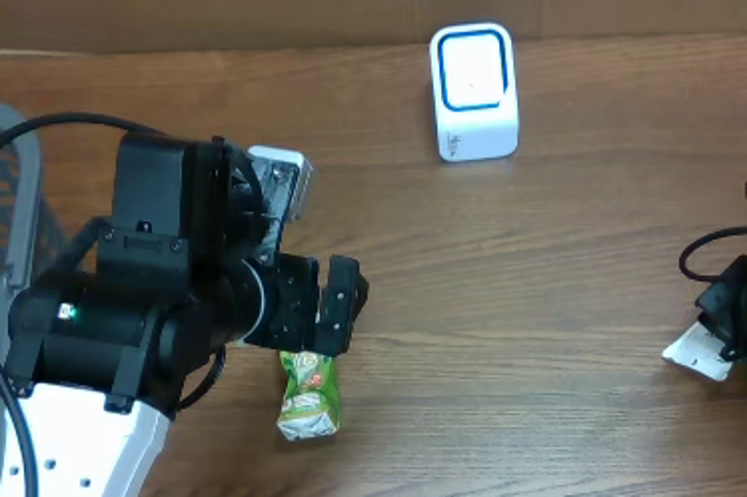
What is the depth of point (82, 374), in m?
0.426
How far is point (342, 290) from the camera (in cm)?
60.8
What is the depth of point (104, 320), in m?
0.432
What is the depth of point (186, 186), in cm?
48.5
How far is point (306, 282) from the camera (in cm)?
59.3
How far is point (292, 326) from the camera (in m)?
0.601
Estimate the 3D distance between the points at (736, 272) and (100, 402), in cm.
60.6
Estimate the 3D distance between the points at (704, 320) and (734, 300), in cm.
3.9
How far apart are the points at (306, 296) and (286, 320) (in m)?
0.022
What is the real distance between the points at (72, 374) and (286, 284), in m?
0.195
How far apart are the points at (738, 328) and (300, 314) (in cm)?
42.1
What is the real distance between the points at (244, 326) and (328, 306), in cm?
6.7
